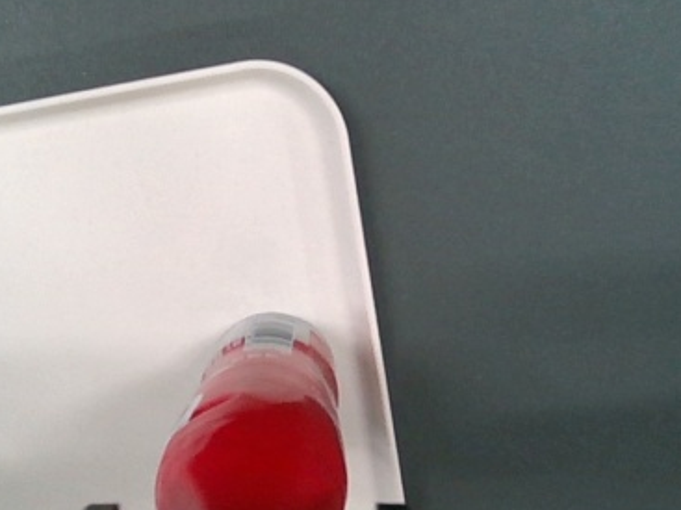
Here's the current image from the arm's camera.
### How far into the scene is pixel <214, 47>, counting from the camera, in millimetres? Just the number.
273

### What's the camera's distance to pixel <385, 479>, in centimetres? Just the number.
29.3

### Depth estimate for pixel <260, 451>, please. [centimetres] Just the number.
16.3

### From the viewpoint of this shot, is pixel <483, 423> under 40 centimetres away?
yep

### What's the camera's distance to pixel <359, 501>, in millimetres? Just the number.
293

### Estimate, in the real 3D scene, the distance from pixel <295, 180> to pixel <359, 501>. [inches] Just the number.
5.3

